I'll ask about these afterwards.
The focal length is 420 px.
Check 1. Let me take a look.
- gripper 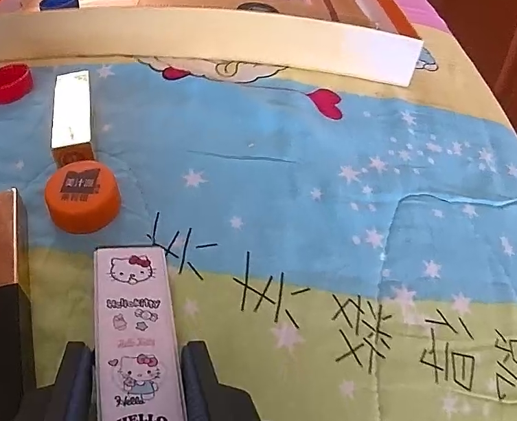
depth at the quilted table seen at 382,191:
0.187 metres
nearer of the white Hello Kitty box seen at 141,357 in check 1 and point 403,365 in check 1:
The white Hello Kitty box seen at 141,357 in check 1
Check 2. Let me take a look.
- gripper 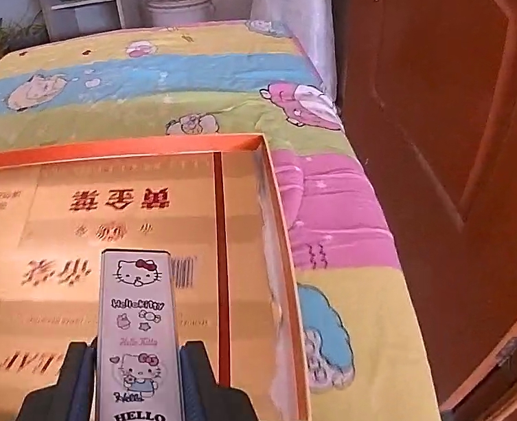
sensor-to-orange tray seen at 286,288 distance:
0.237 metres
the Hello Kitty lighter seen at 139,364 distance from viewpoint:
0.110 metres
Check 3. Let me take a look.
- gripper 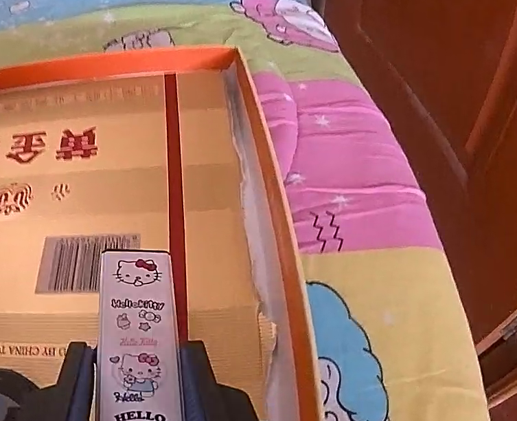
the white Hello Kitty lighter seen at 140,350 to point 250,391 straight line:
0.042 metres
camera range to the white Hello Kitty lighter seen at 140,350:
0.114 metres
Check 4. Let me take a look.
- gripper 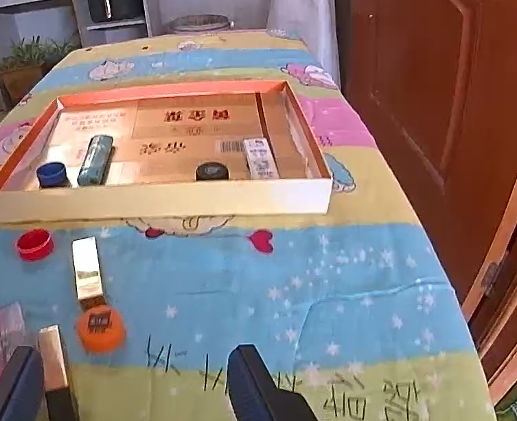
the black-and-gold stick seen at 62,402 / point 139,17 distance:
1.933 metres
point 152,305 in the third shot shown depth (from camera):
0.125 metres
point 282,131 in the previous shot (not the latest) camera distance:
0.220 metres
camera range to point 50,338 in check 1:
0.124 metres
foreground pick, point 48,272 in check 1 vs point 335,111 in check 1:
Point 48,272 in check 1
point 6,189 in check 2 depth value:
0.303 metres
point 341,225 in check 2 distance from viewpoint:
0.308 metres
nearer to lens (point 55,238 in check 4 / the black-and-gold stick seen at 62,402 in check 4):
The black-and-gold stick seen at 62,402 in check 4
